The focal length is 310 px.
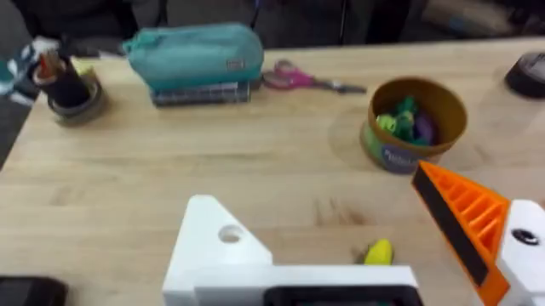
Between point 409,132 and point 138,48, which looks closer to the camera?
point 409,132

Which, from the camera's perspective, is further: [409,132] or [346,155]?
[346,155]

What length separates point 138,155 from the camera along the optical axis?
1.807 ft

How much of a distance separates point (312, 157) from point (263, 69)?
0.23 m

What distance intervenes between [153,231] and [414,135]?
1.437 feet

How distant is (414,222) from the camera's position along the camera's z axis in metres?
0.47

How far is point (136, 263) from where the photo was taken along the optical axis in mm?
453

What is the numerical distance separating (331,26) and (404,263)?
1776 mm

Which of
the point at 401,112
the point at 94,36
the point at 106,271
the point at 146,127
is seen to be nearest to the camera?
the point at 106,271

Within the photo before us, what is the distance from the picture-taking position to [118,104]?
615 millimetres

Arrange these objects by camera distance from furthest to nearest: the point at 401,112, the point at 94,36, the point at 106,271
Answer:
the point at 94,36, the point at 401,112, the point at 106,271

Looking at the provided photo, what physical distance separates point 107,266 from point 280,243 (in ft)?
0.84

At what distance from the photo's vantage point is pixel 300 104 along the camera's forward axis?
1.951ft

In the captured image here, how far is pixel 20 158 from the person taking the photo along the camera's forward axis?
559mm

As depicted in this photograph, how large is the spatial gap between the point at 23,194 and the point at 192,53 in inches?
14.55

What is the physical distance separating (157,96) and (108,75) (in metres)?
0.16

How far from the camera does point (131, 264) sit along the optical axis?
0.45 metres

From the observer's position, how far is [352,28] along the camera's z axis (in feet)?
6.18

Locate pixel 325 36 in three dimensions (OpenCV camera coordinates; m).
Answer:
(0.337, -0.723, 1.877)

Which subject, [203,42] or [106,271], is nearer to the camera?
[106,271]

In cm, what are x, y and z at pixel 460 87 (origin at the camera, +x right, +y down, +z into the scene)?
(36.8, -13.4, 60.0)

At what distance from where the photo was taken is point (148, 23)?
1.35 metres

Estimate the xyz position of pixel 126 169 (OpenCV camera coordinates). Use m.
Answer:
(-0.248, 0.023, 0.536)
